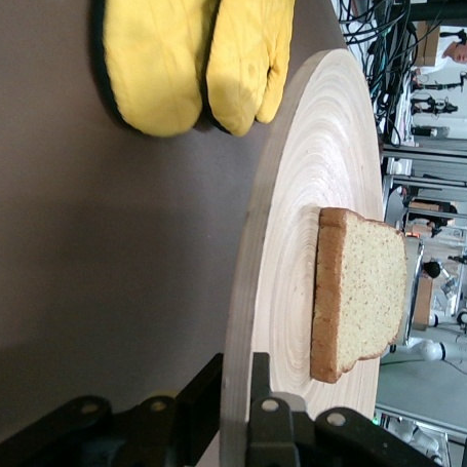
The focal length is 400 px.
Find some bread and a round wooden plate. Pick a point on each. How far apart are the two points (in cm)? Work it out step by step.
Bread: pixel (362, 259), depth ≈ 26.7 cm
Round wooden plate: pixel (318, 161), depth ≈ 23.6 cm
Gap across the image ≈ 6.9 cm
Depth gap = 26.7 - 23.6 = 3.1 cm
Straight-line distance = √(gap across the image² + depth gap²) = √(6.9² + 3.1²) = 7.6 cm
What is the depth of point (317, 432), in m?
0.11
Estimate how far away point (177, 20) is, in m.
0.22
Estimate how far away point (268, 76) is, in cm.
34.0
